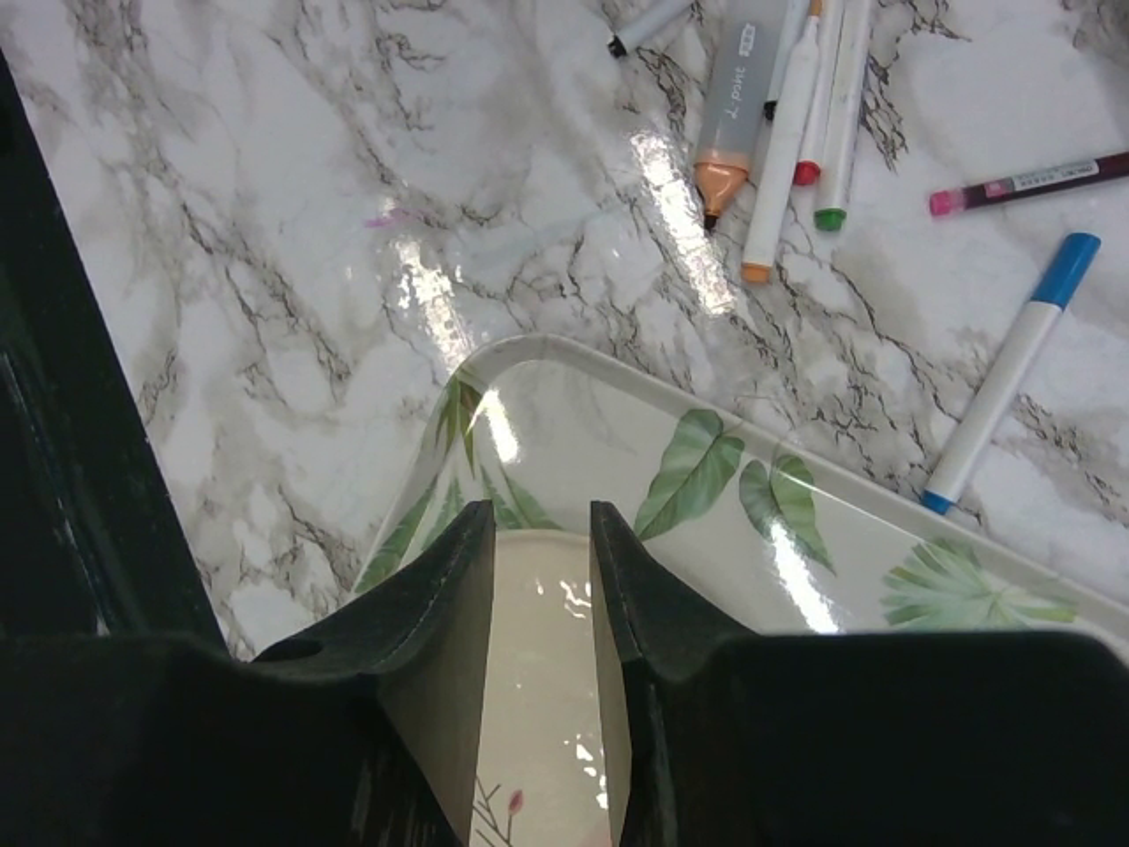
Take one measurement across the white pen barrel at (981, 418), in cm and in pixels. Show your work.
Actual size ≈ 8.5 cm
Edge pixels: (939, 495), (1046, 304)
Size in pixels = √((1046 − 939)² + (495 − 304)²) = 219 px
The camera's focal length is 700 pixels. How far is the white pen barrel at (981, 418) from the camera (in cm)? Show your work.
Distance from the camera = focal length × actual size / size in pixels = 700 × 8.5 / 219 = 27.2 cm
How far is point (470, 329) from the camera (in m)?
0.321
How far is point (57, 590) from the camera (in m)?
0.366
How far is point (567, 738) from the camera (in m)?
0.304
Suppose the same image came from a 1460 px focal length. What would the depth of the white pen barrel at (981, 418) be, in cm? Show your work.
Distance from the camera = focal length × actual size / size in pixels = 1460 × 8.5 / 219 = 56.7 cm
